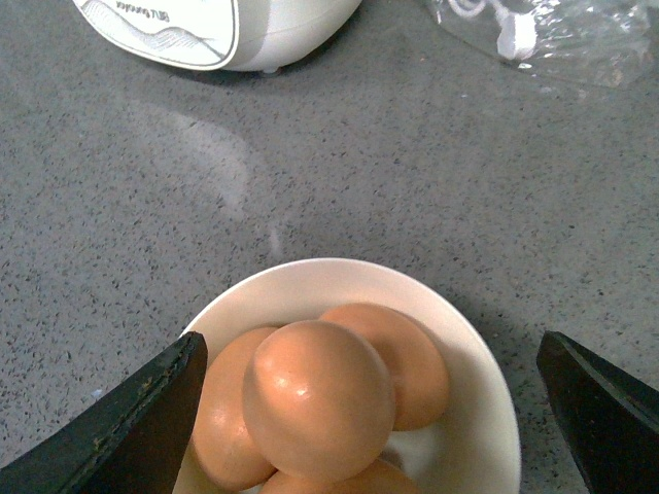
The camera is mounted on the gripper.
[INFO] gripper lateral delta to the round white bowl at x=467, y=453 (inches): 1.5 right
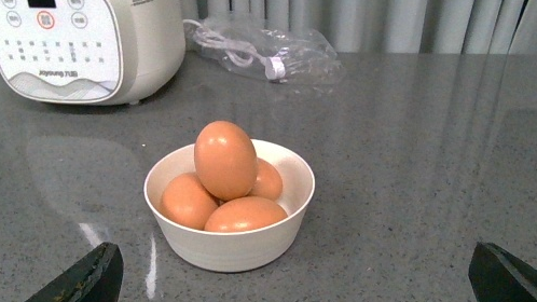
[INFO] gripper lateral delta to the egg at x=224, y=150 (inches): 1.1 left
